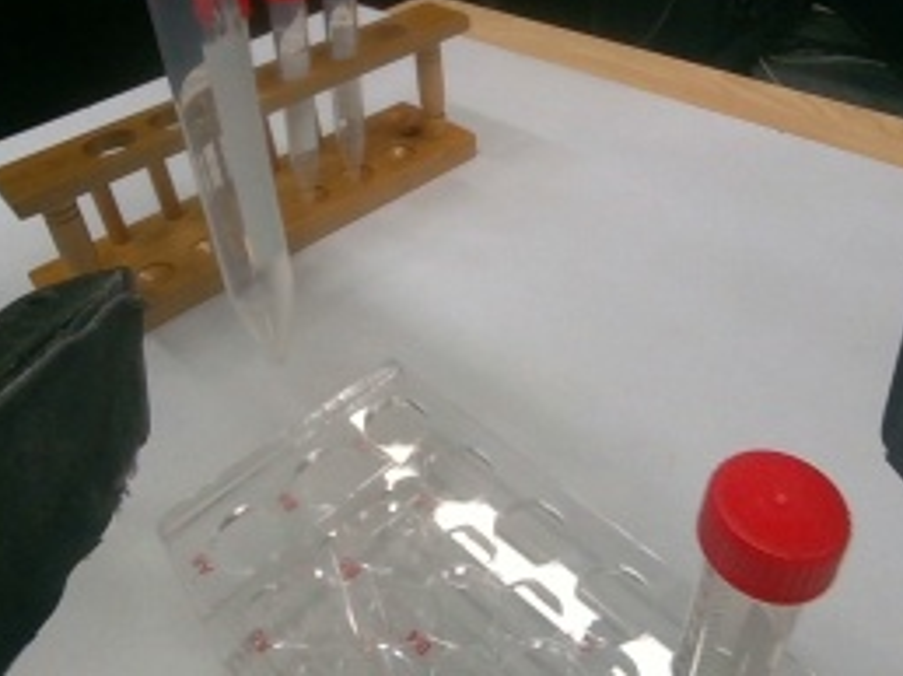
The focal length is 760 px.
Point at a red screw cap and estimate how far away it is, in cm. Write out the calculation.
Pixel: (775, 513)
Edges: (748, 592), (797, 461)
Apparent size = sqrt((797 - 748)^2 + (592 - 461)^2) = 140 px
Real size: about 2.2 cm
Distance = focal length * real size / apparent size = 760 * 2.2 / 140 = 11.9 cm
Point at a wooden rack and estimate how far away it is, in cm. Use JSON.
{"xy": [418, 145], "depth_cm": 44.1}
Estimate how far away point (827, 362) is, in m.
0.304
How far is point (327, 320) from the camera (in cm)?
34.7
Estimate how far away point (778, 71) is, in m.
1.880
